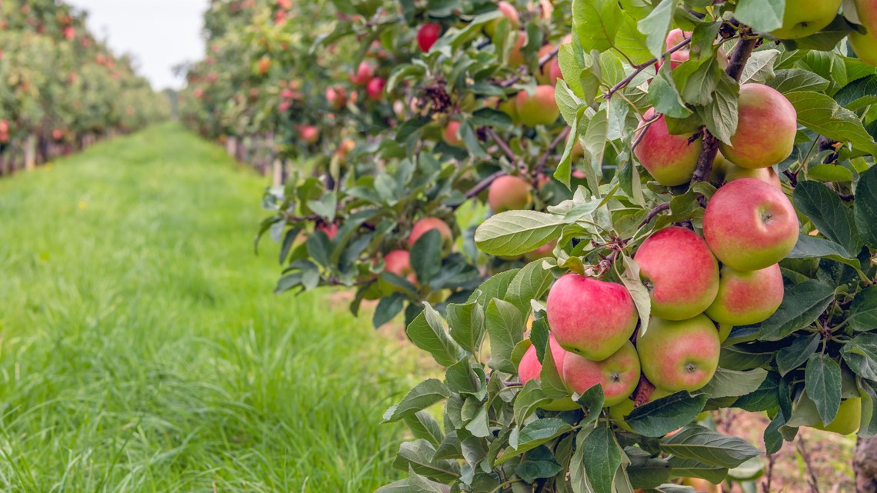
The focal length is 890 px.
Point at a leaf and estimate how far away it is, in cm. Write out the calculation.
Position in the image: (709, 448)
Edge pixels: (661, 441), (759, 454)
Span in pixels = sqrt((759 - 661)^2 + (454 - 441)^2) = 99 px
Physical span: about 9.3 cm
Distance = focal length * physical span / span in pixels = 890 * 9.3 / 99 = 83.6 cm
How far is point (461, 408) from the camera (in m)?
0.84
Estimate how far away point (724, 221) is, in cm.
67.6
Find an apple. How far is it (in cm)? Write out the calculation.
Position in the image: (590, 316)
Edge pixels: (548, 294), (630, 336)
Span in pixels = sqrt((630 - 548)^2 + (336 - 294)^2) = 92 px
Physical span: about 7.1 cm
Distance = focal length * physical span / span in pixels = 890 * 7.1 / 92 = 68.7 cm
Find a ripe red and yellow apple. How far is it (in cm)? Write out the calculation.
Position in the image: (750, 224)
Edge pixels: (706, 211), (797, 239)
Span in pixels = sqrt((797 - 706)^2 + (239 - 211)^2) = 95 px
Physical span: about 7.2 cm
Distance = focal length * physical span / span in pixels = 890 * 7.2 / 95 = 67.5 cm
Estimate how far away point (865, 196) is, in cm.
77.8
